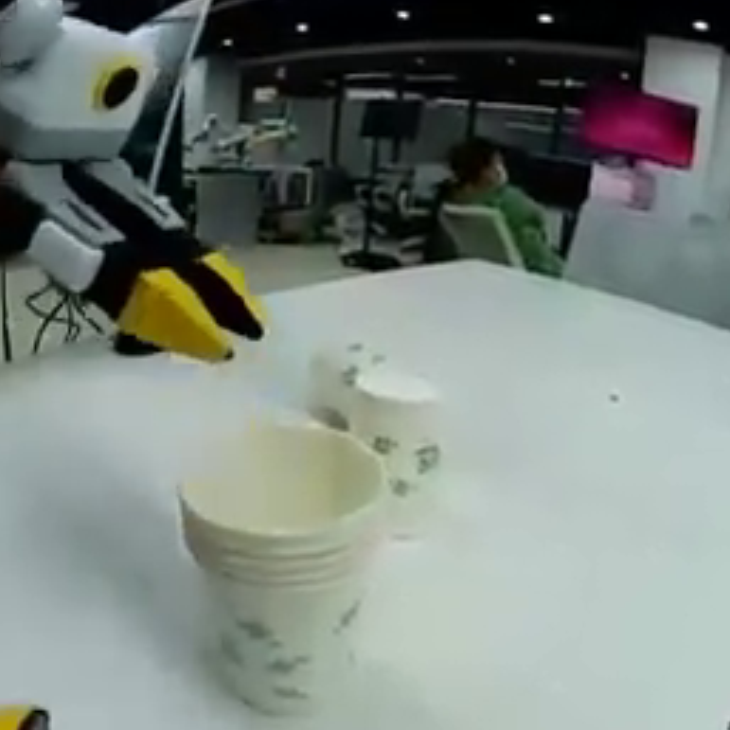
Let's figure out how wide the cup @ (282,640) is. 6 cm
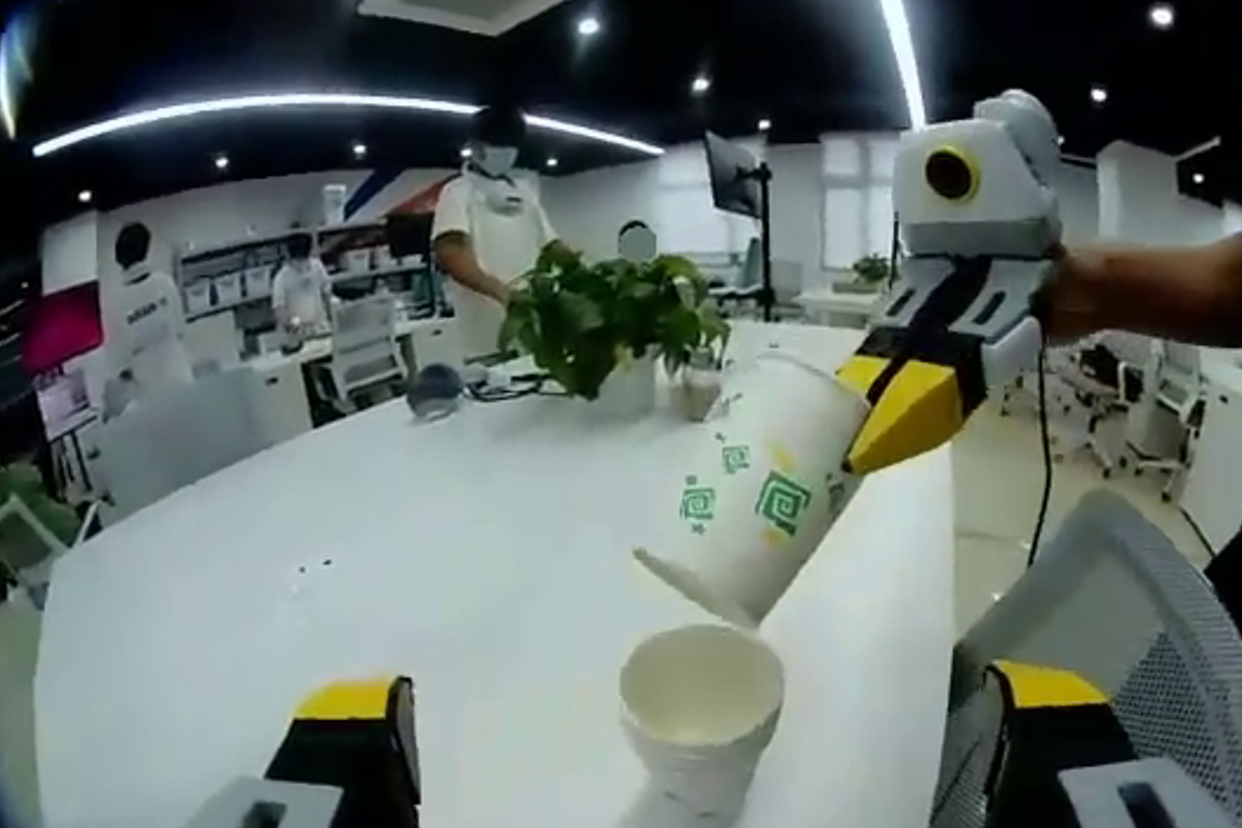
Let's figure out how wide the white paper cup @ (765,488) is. 5 cm
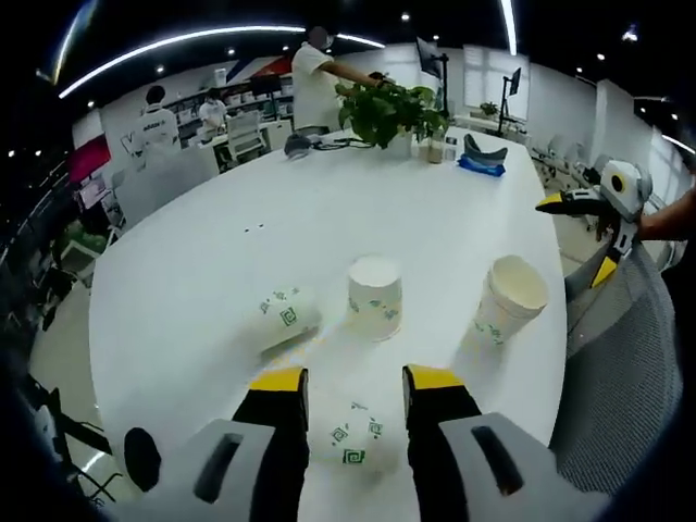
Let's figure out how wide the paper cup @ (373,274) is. 5 cm
